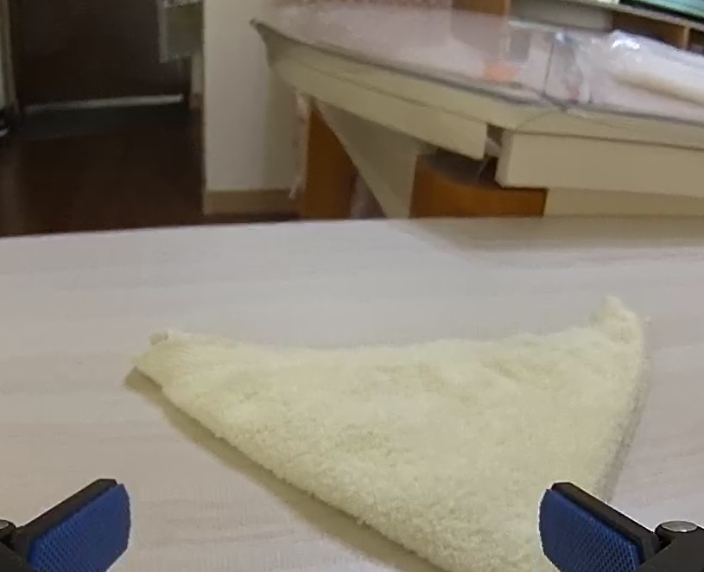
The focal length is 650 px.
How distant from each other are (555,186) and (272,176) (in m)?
1.629

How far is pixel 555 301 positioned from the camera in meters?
0.367

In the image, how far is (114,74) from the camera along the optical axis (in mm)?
3120

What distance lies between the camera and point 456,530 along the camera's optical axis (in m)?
0.196

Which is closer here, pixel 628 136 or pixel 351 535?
pixel 351 535

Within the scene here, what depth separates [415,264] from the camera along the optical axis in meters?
0.396

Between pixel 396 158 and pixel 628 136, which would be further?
pixel 396 158

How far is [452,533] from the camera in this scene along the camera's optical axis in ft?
0.642

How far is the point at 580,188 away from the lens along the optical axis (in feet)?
1.556

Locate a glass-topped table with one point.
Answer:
[634, 106]

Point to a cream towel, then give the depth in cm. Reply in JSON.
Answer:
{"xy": [418, 426], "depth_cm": 23.7}

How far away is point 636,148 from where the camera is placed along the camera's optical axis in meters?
0.460

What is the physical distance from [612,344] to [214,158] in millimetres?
1821

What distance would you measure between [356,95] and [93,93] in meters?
3.088

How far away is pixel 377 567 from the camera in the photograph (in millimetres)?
199

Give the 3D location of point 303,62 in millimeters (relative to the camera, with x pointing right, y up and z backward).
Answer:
(-45, 215, -594)

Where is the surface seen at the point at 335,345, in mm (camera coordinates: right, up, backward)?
(-8, -29, -314)

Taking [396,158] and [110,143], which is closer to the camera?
[396,158]

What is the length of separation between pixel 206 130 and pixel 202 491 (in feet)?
6.031
